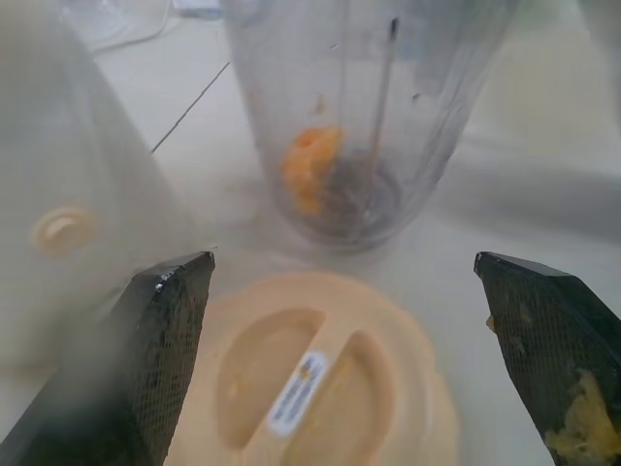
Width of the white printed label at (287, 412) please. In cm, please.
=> Around 1.3 centimeters across.
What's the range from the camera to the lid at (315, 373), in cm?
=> It's 16.6 centimeters away.
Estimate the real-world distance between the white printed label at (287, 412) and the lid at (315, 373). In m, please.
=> Estimated: 0.019 meters.
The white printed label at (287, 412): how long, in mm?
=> Maybe 37 millimeters.
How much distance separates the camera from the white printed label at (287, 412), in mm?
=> The depth is 158 millimeters.
